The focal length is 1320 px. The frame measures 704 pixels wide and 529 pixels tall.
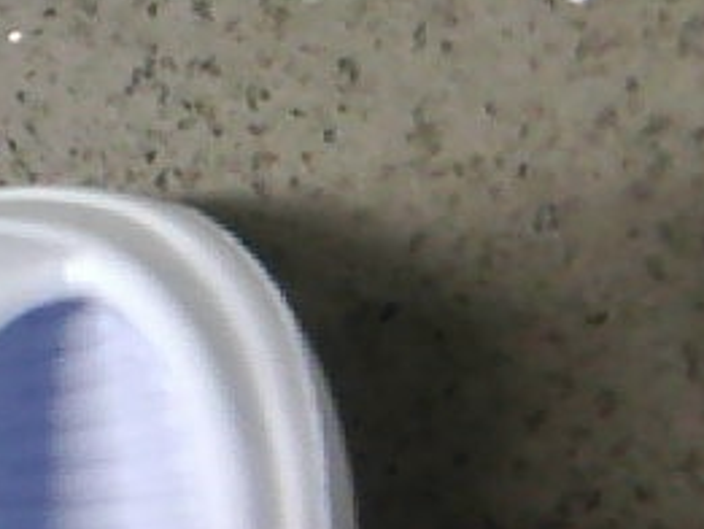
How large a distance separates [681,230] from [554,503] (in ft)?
0.12

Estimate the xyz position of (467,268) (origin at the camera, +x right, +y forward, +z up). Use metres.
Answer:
(0.015, 0.169, -0.001)

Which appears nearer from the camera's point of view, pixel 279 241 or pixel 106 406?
pixel 106 406

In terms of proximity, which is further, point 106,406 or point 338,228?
point 338,228

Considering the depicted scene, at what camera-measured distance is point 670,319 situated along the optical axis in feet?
0.52

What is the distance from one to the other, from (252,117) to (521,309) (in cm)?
5.0

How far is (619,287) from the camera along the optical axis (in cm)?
16.1

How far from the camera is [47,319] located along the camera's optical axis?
14.2cm

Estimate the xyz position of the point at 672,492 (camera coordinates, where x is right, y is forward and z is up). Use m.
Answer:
(0.037, 0.152, -0.026)

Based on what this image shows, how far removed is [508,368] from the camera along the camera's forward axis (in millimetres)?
163

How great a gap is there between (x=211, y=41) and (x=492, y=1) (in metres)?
0.04

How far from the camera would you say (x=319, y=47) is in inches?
7.35

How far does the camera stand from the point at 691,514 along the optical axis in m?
0.15

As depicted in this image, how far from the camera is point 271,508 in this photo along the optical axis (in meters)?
0.10

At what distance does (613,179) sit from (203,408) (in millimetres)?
76

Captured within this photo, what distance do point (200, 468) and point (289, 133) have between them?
8.6 cm

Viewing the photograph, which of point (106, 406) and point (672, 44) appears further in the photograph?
point (672, 44)

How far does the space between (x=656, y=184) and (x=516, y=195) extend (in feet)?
0.06

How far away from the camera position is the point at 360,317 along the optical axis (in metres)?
0.17

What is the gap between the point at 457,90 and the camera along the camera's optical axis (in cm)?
17.7

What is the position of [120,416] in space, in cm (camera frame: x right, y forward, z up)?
(-2.6, 14.4, -1.7)
